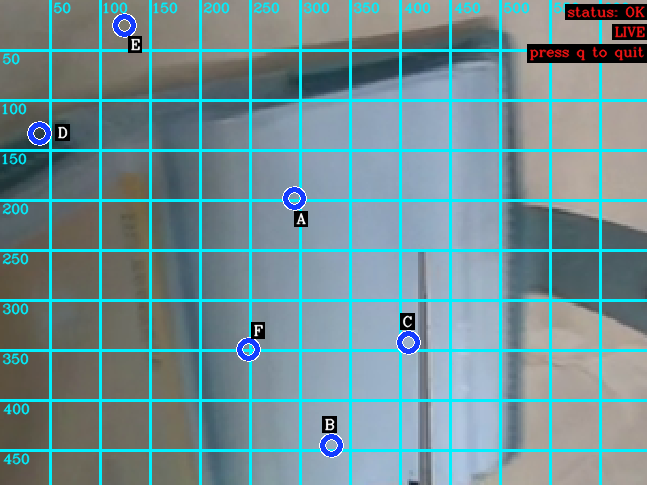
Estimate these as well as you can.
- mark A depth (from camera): 0.151 metres.
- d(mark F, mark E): 0.056 metres.
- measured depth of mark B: 0.171 metres.
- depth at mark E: 0.134 metres.
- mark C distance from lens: 0.177 metres.
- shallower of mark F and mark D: Mark D.
